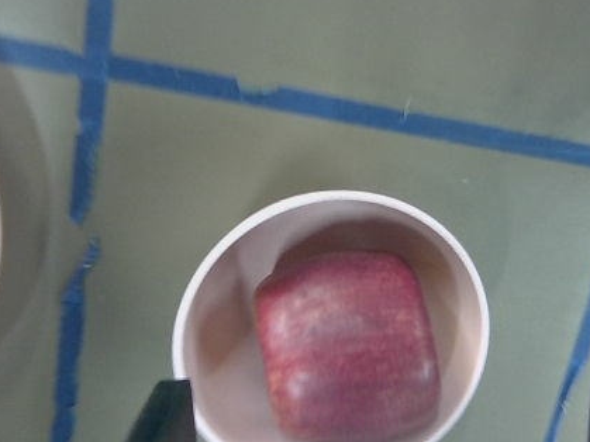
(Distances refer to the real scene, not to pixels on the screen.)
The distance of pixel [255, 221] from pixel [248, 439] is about 8.6 centimetres.
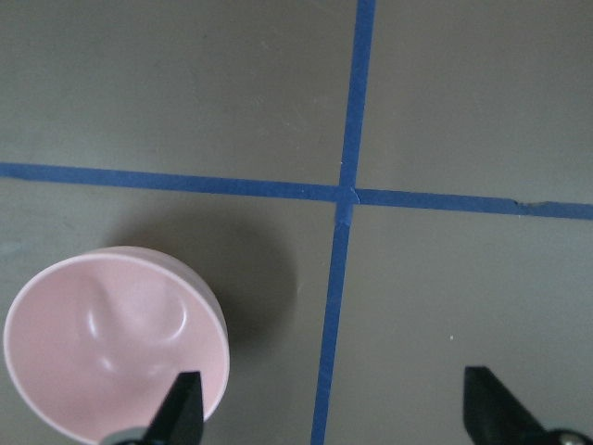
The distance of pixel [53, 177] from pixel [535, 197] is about 28.9 centimetres.
